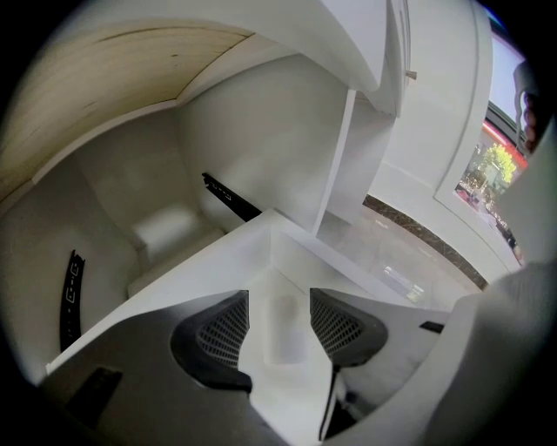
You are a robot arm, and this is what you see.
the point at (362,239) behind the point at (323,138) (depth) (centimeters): 51.6
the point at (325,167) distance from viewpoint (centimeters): 10.7
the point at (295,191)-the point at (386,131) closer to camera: point at (295,191)
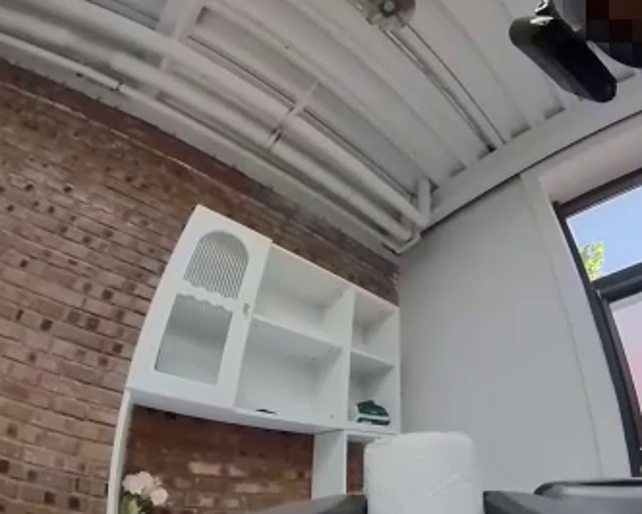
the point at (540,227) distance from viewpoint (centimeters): 127.0
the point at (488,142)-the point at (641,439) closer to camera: point at (641,439)
